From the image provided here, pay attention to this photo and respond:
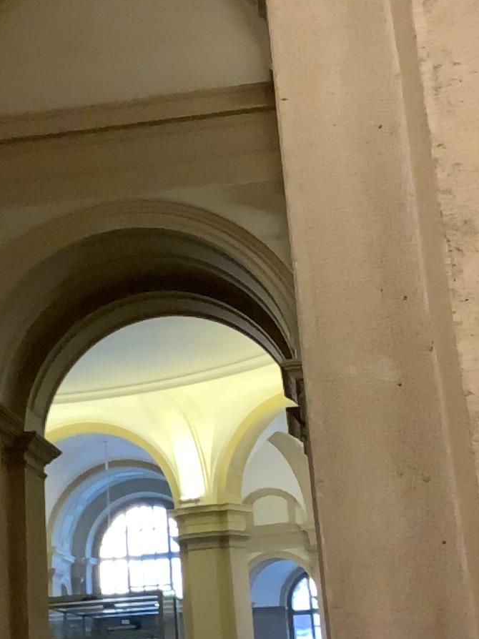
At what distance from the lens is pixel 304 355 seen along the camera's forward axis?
5.36 ft

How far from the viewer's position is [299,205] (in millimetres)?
1684

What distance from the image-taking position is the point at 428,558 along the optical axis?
151 cm

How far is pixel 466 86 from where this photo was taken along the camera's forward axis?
4.92 ft

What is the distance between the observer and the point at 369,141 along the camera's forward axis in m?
1.68

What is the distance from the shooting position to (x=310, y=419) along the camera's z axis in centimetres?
157

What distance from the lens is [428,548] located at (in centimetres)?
152

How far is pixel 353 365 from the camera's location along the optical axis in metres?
1.59

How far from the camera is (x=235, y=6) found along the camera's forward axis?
2140 millimetres
